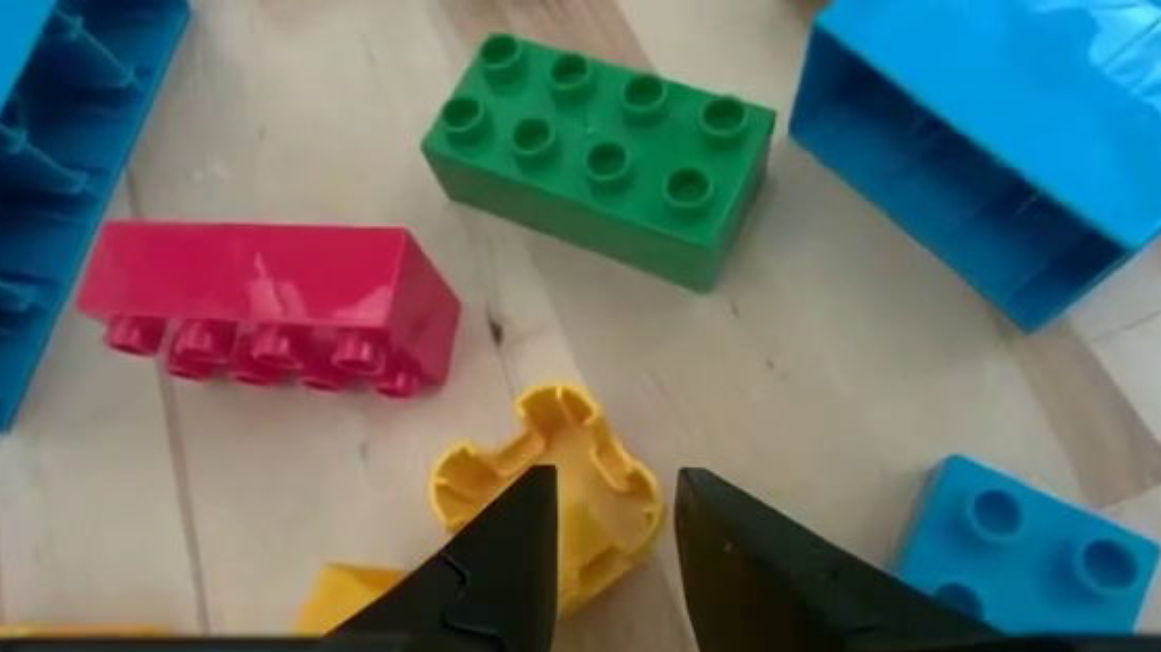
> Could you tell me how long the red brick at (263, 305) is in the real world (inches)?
2.9
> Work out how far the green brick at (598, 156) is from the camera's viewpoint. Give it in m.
0.131
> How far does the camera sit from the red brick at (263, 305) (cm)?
12.3
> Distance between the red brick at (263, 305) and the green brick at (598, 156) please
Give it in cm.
6.9
